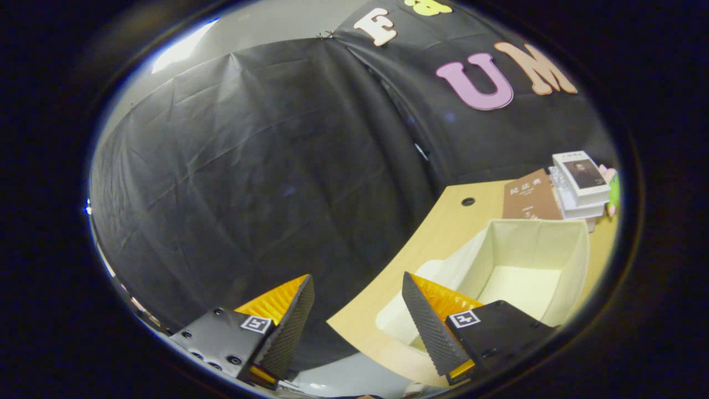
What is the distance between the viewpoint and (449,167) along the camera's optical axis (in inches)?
34.70

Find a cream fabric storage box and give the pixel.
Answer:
[576,260]

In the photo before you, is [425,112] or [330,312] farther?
[425,112]

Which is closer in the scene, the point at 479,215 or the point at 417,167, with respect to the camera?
the point at 479,215

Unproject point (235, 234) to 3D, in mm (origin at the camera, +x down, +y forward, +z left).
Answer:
(105, 486, 402)

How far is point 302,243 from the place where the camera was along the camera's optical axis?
0.60 metres

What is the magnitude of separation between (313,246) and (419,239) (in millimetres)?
374

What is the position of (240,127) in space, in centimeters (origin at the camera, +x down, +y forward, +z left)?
(-32.0, 48.0, 41.6)

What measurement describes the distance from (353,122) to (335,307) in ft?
2.95

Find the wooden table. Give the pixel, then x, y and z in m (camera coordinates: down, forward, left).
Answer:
(443, 233), at (0.099, 0.546, -0.277)

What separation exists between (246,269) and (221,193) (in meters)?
0.30

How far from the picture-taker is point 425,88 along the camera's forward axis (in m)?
0.67

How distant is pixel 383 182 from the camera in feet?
2.57

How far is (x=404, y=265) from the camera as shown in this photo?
51.6 cm

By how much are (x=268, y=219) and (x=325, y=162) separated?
310mm

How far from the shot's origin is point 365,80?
721mm

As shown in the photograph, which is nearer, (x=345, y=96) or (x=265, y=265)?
(x=265, y=265)

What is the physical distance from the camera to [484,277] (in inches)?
10.23

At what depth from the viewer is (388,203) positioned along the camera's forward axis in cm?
80.2

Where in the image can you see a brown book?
(529, 197)
